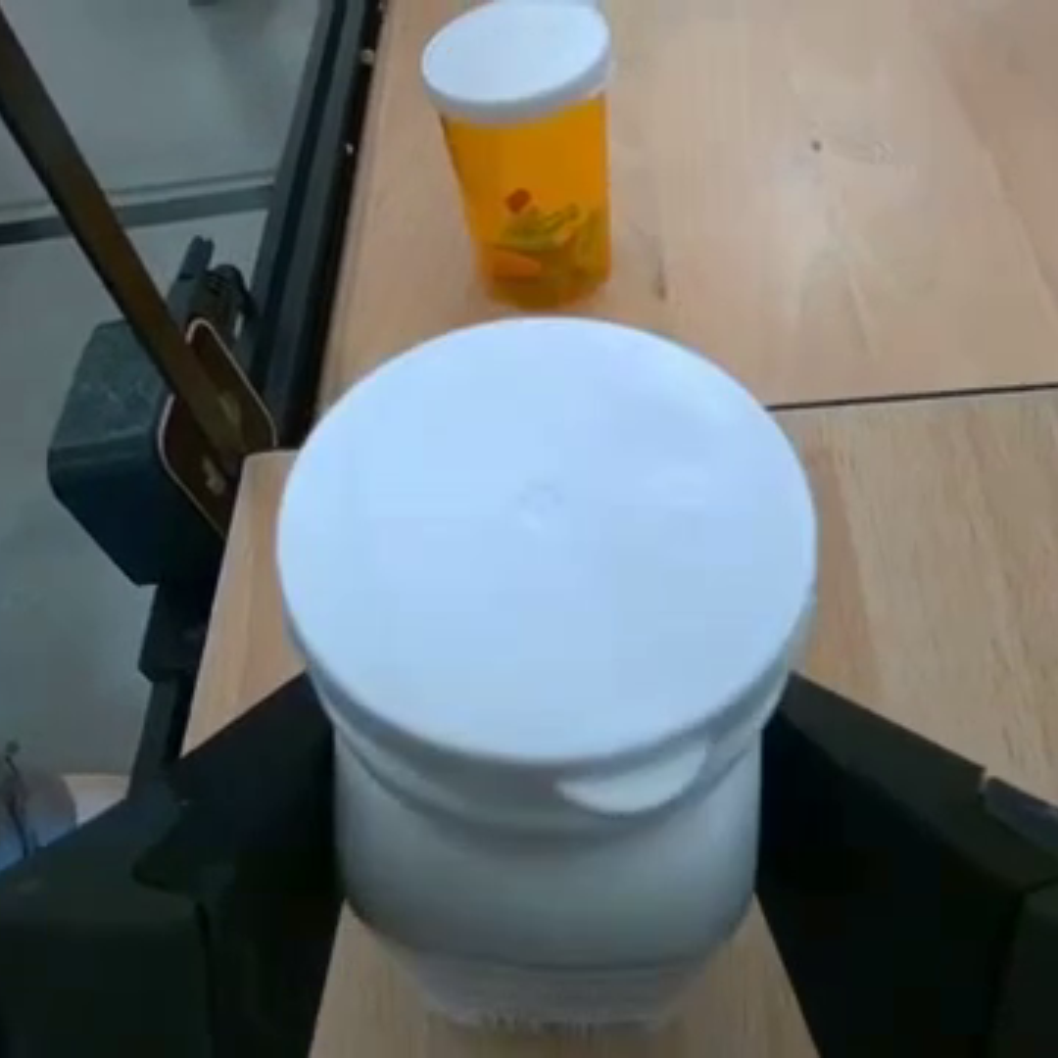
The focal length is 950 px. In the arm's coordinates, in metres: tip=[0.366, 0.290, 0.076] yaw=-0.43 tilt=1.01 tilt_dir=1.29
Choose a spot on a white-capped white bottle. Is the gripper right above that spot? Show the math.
White-capped white bottle: at (542, 648)
Where the gripper would land: (560, 687)
Offset right in the image ≈ 0.005 m
Offset up in the image ≈ -0.018 m (measured in the arm's xy plane; from this camera angle, the point appears above the landing spot)
Image right, in the arm's axes = (cos(yaw), sin(yaw)) = (cos(-0.43), sin(-0.43)) = (0.909, -0.417)
Image up, in the arm's axes = (-sin(yaw), cos(yaw)) = (0.417, 0.909)
Move = offset right · image right + offset up · image up = 0.005 · (0.909, -0.417) + (-0.018) · (0.417, 0.909) = (-0.003, -0.018) m
New position = tip + move = (0.366, 0.290) + (-0.003, -0.018) = (0.363, 0.272) m
Length of the move = √((-0.003)² + (-0.018)²) = 0.018 m
Lined up (within 0.02 m)? 0.018 < 0.02, so yes
